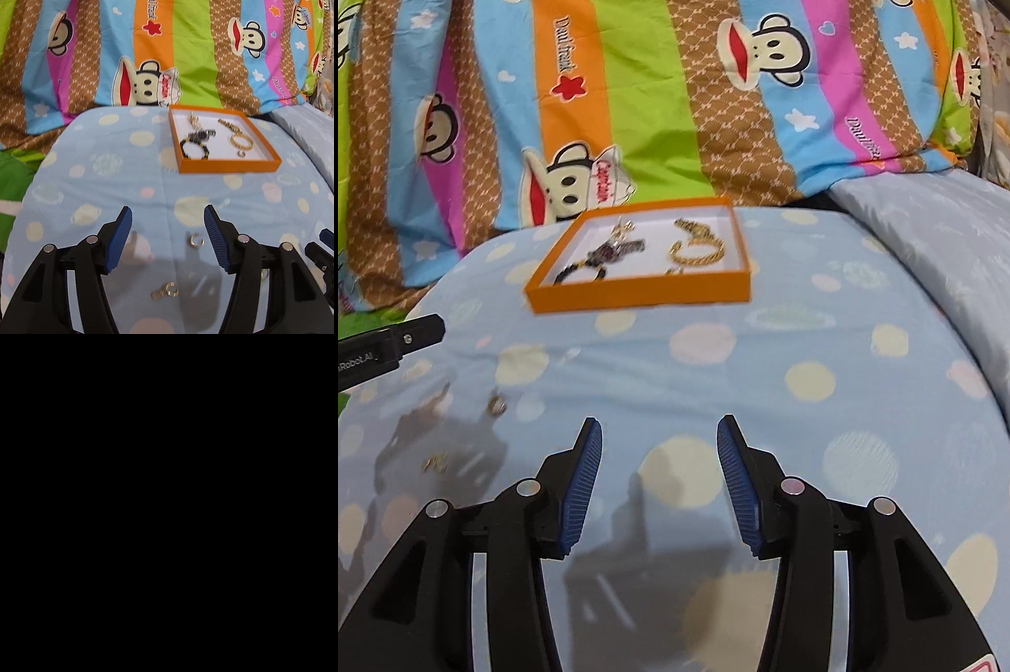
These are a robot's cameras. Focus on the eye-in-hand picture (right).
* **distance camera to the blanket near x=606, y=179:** 20.2 in
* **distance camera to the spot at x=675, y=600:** 4.5 in
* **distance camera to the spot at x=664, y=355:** 9.2 in
